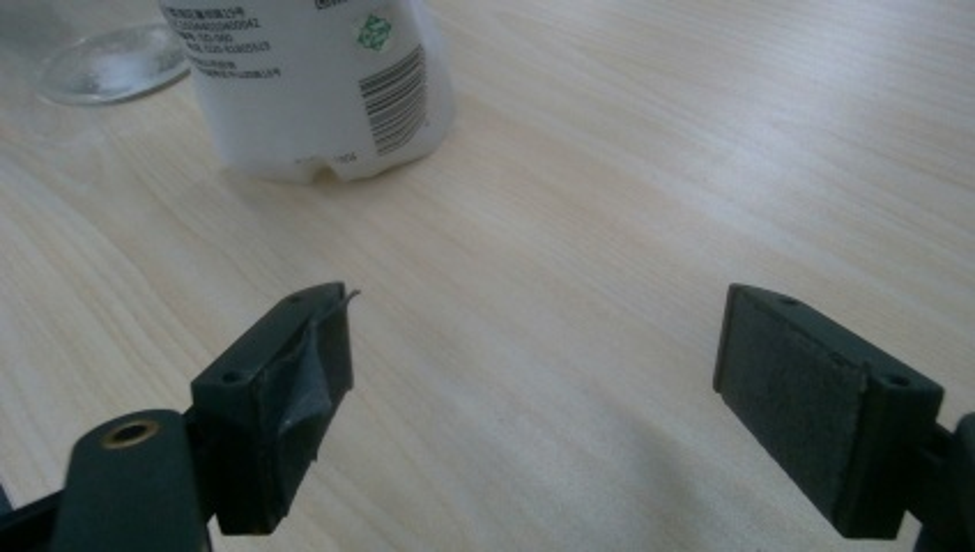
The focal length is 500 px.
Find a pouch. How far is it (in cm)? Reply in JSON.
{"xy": [311, 79], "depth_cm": 13.8}
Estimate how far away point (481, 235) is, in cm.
16.5
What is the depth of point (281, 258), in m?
0.157
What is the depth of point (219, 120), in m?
0.152
